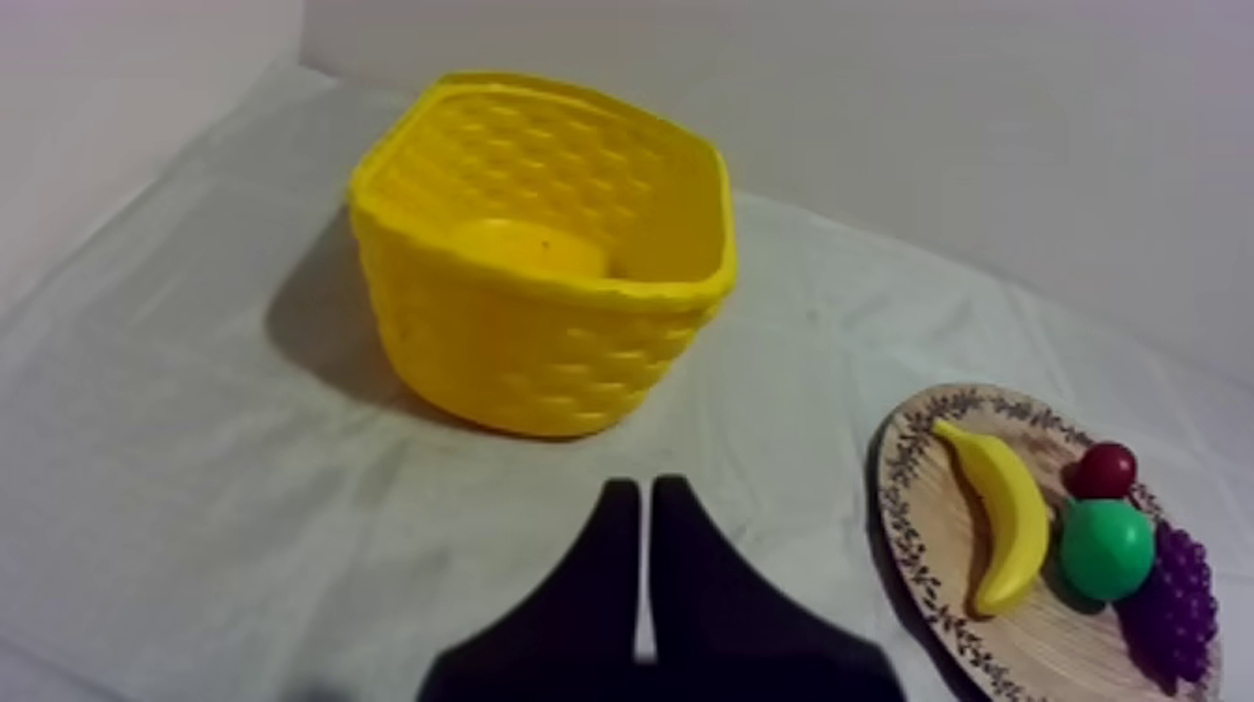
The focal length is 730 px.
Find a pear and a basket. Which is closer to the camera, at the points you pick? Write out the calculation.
Pear: pixel (1107, 546), depth ≈ 36.9 cm
Basket: pixel (521, 346), depth ≈ 32.1 cm
Depths: 32.1 < 36.9
Closer: basket
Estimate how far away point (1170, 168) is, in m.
0.630
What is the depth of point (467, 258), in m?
0.290
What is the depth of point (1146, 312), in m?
0.743
